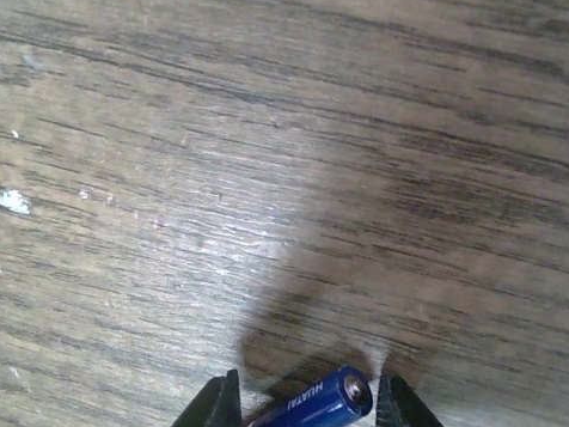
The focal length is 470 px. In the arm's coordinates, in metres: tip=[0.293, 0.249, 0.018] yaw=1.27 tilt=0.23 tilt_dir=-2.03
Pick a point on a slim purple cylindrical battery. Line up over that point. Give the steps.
Slim purple cylindrical battery: pixel (305, 418)
Going straight down, the gripper lands at: (328, 405)
Error right in the image: about -0.003 m
Error up in the image: about 0.000 m
Image right, in the arm's axes = (cos(yaw), sin(yaw)) = (cos(1.27), sin(1.27)) = (0.296, 0.955)
Image up, in the arm's axes = (-sin(yaw), cos(yaw)) = (-0.955, 0.296)
Move = error right * image right + error up * image up = -0.003 * (0.296, 0.955) + 0.000 * (-0.955, 0.296) = (-0.001, -0.003) m
Target = tip + move = (0.293, 0.249) + (-0.001, -0.003) = (0.292, 0.246) m
Distance to move = sqrt((-0.001)^2 + (-0.003)^2) = 0.003 m
Lined up already (within 0.02 m)? 0.003 < 0.02, so yes
